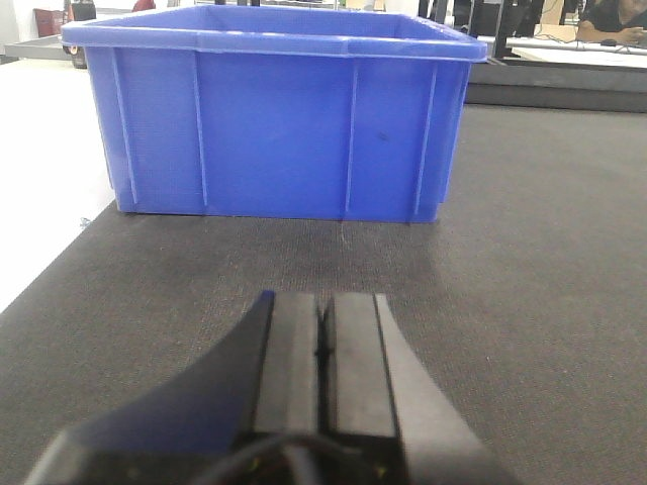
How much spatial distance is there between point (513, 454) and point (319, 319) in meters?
0.20

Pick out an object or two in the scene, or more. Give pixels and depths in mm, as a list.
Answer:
- blue bin (274, 121): 445 mm

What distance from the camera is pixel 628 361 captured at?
1.045 feet

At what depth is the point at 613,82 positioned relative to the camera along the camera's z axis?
98.9cm

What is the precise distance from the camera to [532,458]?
0.819ft

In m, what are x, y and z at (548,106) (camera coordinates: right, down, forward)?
(0.476, -0.230, 1.012)

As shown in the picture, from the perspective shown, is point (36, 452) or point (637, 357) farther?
point (637, 357)

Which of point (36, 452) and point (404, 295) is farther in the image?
point (404, 295)

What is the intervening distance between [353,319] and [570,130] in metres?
0.88

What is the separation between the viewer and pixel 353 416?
82 millimetres

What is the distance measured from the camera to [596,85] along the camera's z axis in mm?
993

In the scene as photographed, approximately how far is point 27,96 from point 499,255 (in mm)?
1011

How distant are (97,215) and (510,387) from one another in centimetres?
39.8

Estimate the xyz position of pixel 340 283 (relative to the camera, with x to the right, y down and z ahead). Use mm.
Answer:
(22, 49, 388)

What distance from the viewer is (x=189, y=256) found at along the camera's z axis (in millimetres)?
417

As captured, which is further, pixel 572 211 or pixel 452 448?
pixel 572 211

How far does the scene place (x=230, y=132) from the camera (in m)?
0.45

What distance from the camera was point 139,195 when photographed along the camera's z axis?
1.571ft
